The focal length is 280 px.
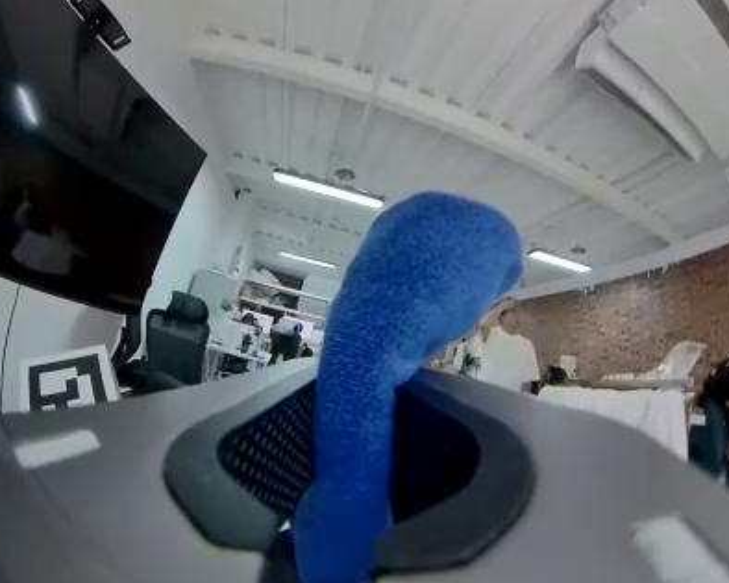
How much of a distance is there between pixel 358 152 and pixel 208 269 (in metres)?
2.428

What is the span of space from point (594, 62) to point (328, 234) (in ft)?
12.918

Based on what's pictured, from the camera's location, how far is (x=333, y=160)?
2.725 meters

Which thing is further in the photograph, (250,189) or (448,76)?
(250,189)

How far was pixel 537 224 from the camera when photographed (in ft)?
10.194

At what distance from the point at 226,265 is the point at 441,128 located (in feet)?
10.490

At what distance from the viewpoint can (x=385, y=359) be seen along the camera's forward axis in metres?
0.091

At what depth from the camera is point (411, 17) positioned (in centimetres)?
112.0

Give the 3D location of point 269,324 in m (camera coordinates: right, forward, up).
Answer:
(-1.508, 4.395, -0.563)

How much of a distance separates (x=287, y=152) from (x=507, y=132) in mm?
2218

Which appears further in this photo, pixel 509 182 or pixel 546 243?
pixel 546 243

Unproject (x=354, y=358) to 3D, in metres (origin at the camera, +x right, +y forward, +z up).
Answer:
(-0.003, 0.092, -0.022)

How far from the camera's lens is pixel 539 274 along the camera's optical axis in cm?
457.9

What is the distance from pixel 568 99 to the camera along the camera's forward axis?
4.584 feet

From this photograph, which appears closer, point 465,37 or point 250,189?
point 465,37

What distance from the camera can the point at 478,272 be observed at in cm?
9.0

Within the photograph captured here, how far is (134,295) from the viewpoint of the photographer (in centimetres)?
80.9

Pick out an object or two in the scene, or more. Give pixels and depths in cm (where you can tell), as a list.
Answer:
- wall (724, 285)
- cloth (393, 334): 9.1 cm
